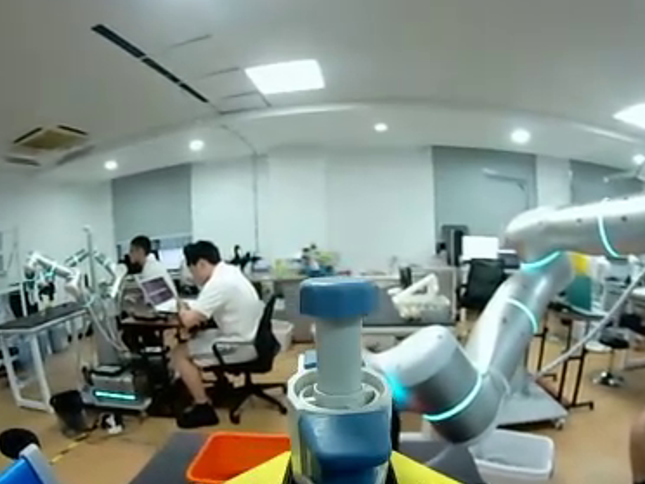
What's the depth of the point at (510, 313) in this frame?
About 52.9 centimetres.

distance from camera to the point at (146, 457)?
Estimated at 174.6 centimetres.

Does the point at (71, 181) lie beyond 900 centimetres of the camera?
no

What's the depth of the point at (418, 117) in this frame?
That's 393.7 centimetres.

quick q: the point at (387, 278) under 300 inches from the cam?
yes

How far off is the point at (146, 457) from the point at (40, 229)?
It comes to 413.0 centimetres.

